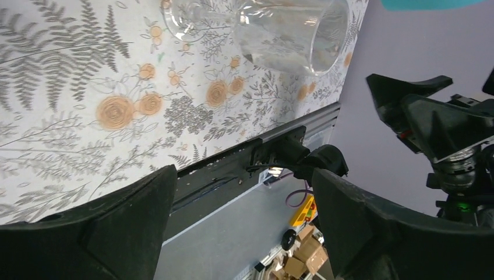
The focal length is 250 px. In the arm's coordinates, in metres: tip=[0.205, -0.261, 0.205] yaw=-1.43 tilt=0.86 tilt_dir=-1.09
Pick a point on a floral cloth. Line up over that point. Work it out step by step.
Floral cloth: at (127, 101)
Where the gripper would land: (106, 87)
Offset right in the image: about 0.016 m
Offset up in the image: about -0.021 m
Image right, in the arm's axes = (cos(yaw), sin(yaw)) = (cos(-1.43), sin(-1.43)) = (0.140, -0.990)
Image up, in the arm's axes = (-sin(yaw), cos(yaw)) = (0.990, 0.140)
Move = offset right * image right + offset up * image up = 0.016 * (0.140, -0.990) + (-0.021) * (0.990, 0.140) = (-0.019, -0.019) m
Goal = tip + move = (0.205, -0.261) + (-0.019, -0.019) = (0.186, -0.280) m
Length of the move = sqrt((-0.019)^2 + (-0.019)^2) = 0.027 m
Already lined up (within 0.02 m)? 0.027 >= 0.02, so no
